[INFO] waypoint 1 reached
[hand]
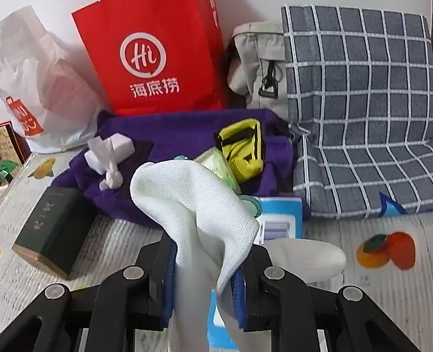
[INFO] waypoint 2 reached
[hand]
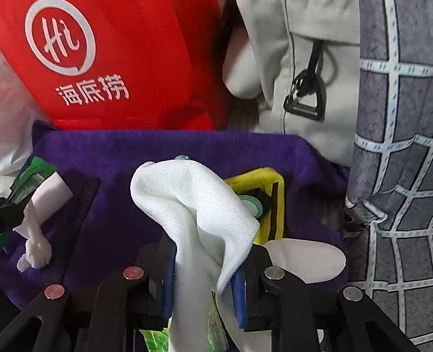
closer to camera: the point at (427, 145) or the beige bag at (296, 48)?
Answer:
the point at (427, 145)
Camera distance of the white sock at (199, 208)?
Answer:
91 millimeters
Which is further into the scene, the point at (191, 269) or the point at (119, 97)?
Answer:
the point at (119, 97)
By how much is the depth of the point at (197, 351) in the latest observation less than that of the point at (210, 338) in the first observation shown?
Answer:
88 millimeters
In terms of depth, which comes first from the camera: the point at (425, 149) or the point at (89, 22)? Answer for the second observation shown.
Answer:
the point at (425, 149)
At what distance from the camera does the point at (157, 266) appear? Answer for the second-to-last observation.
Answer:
84 millimeters
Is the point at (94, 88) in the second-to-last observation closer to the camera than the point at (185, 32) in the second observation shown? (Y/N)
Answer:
N
